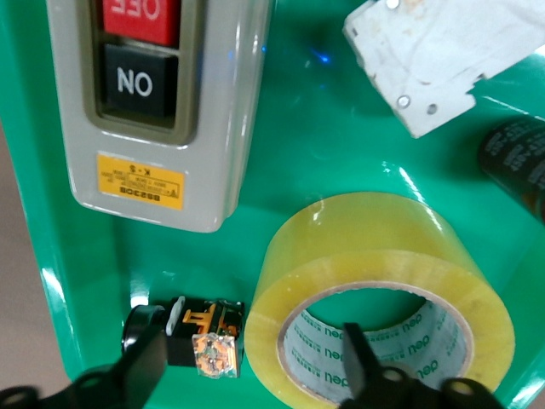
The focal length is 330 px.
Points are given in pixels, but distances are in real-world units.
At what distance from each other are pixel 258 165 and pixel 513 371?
0.167 meters

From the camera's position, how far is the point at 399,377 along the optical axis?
0.104 meters

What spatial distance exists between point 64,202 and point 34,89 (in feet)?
0.167

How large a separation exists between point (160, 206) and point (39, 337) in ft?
0.691

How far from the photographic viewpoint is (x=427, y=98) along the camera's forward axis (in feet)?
0.341

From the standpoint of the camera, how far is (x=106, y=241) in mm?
184

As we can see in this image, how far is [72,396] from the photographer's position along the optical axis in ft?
0.329

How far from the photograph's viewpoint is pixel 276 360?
15.1cm

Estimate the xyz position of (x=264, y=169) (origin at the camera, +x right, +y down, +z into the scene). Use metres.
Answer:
(-0.005, -0.019, 0.160)

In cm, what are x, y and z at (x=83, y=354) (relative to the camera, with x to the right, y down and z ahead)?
(-11.4, 8.7, 19.5)

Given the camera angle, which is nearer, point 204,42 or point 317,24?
point 204,42

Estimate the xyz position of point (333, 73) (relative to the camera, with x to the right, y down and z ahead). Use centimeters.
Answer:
(2.4, -5.6, 13.6)

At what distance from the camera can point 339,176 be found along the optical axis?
0.517 feet

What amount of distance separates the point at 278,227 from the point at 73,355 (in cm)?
14.5

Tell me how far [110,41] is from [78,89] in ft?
0.059

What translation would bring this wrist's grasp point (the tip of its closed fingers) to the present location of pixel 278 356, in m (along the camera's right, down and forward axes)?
(0.012, 0.005, -0.015)

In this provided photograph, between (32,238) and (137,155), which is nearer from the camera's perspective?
(137,155)

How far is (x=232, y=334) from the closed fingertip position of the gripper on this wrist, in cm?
2.5

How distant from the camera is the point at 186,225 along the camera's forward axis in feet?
0.391

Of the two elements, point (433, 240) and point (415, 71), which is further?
point (433, 240)

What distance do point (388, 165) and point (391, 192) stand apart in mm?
14

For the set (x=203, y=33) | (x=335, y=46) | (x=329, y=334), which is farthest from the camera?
(x=329, y=334)

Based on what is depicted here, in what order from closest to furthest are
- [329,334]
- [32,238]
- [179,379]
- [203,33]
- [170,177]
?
[203,33], [170,177], [32,238], [329,334], [179,379]

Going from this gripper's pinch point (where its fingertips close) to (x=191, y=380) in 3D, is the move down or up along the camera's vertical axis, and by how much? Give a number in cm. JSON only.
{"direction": "down", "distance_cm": 5.7}

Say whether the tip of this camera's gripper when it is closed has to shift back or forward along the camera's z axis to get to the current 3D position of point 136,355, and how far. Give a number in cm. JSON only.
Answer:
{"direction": "back", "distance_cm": 4.0}

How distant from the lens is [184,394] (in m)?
0.222

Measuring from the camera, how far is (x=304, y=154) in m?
0.154
